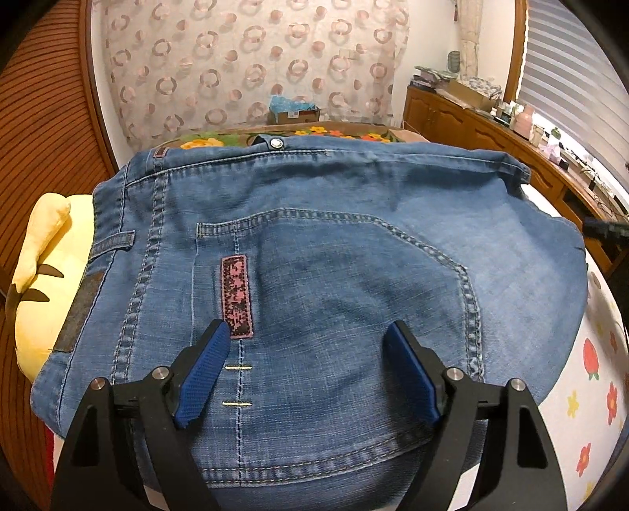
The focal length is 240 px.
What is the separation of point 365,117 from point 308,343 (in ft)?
6.64

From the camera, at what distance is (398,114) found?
1702 millimetres

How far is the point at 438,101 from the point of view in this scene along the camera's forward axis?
4.299 feet

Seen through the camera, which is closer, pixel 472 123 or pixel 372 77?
pixel 472 123

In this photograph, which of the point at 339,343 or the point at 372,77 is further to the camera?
the point at 372,77

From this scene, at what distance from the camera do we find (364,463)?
0.07 metres

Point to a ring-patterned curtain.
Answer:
(252, 67)

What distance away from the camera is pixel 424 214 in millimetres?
189

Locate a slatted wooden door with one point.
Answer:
(35, 130)

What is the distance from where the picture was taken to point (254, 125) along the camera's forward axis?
1.58 m

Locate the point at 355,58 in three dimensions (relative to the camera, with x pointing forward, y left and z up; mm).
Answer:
(1298, -354, 1522)

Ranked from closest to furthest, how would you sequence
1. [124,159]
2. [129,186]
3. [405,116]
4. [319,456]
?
[319,456] → [129,186] → [124,159] → [405,116]

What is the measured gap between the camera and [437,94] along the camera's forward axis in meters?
1.32

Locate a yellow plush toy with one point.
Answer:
[43,275]

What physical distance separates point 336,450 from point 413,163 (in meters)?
0.23

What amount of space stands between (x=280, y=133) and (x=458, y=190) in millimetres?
970

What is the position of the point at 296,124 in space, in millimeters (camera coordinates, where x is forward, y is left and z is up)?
(1108, 60, 715)

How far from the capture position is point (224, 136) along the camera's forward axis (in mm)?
970

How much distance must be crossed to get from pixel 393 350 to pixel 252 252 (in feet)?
0.32

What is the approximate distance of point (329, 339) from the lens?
11.1 centimetres
